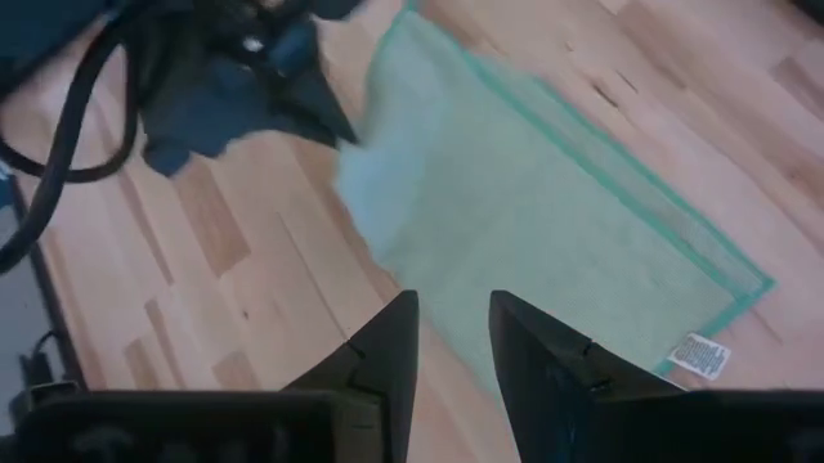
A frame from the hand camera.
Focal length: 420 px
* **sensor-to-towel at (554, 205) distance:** 13.5 in
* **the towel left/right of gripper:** Right
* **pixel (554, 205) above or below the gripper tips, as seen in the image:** Above
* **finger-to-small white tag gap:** 11.0 in
